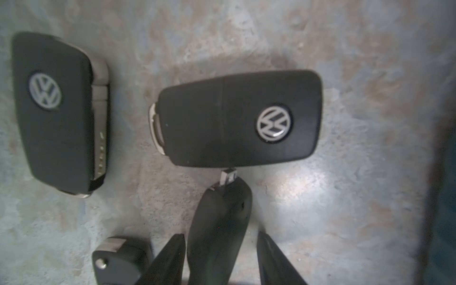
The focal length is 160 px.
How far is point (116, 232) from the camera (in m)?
0.10
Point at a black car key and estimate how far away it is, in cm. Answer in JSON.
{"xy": [241, 120], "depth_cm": 5.7}
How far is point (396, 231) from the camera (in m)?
0.08
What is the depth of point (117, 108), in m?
0.07
